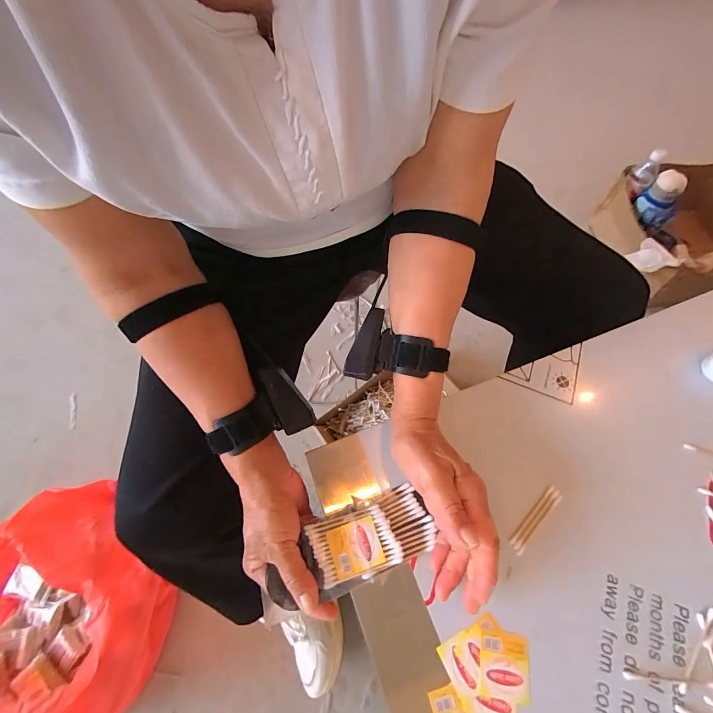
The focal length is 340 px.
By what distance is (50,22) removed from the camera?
0.442 ft

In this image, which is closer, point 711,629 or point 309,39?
point 309,39

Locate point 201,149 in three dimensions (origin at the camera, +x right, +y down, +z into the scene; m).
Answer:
(-0.089, -0.119, 0.192)

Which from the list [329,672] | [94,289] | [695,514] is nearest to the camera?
[94,289]

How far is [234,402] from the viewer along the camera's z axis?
0.985ft

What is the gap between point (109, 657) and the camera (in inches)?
20.92

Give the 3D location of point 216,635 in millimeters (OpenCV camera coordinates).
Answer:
(-270, 537, 644)

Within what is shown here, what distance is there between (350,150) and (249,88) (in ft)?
0.212

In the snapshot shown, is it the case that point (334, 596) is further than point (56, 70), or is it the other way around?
point (334, 596)

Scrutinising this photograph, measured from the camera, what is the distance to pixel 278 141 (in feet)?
0.664

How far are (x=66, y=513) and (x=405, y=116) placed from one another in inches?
32.11

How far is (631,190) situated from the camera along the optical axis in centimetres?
93.5

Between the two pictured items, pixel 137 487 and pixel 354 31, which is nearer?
pixel 354 31

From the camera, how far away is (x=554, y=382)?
1.234ft

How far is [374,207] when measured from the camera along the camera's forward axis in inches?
12.83

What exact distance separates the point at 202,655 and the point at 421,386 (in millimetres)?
721

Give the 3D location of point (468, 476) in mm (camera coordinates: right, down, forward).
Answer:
(88, 94, 263)

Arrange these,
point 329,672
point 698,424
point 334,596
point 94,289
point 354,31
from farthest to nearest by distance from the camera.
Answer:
1. point 329,672
2. point 698,424
3. point 334,596
4. point 94,289
5. point 354,31

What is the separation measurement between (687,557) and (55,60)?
55.1 cm

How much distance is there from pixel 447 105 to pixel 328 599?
0.386 meters

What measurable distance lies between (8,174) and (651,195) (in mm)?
1274

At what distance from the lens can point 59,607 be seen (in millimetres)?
589

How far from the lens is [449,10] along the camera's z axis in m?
0.166
